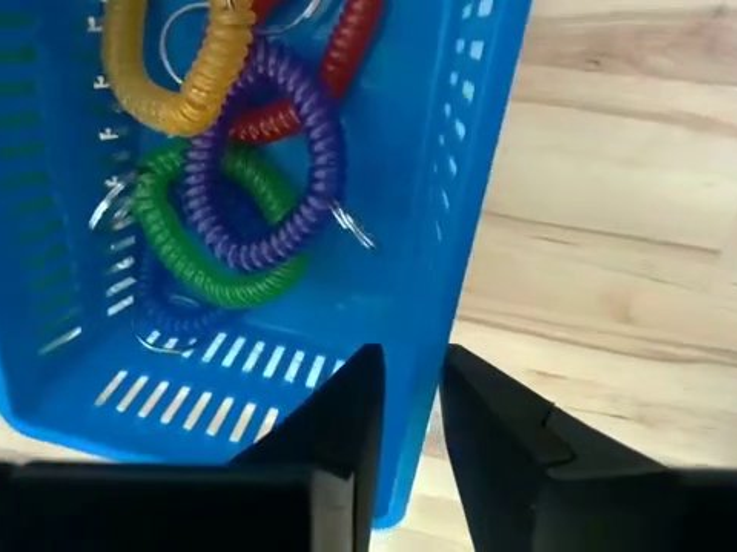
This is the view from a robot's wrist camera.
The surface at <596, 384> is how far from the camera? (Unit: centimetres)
31.2 centimetres
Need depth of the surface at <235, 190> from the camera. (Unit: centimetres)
18.0 centimetres
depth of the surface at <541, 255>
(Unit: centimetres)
28.7 centimetres
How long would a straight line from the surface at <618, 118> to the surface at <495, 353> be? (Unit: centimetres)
15.3 centimetres
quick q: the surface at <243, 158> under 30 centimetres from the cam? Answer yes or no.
yes
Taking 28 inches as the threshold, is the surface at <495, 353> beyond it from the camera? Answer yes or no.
no
